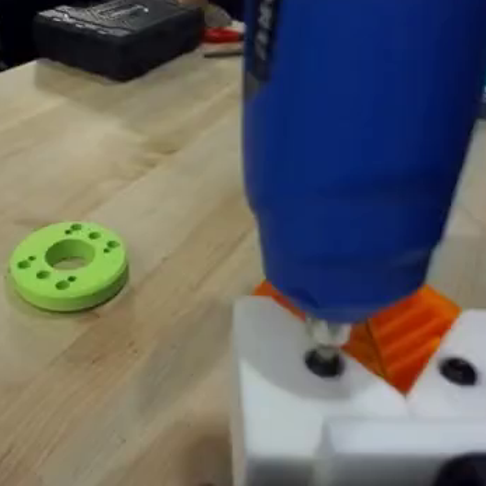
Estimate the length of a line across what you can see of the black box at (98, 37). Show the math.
Actual size: about 26.0 cm
Edges: (35, 37), (200, 37)
Apparent size = 200 - 35 = 165 px
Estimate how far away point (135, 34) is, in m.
0.709
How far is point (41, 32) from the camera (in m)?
0.745
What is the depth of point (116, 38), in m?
0.692
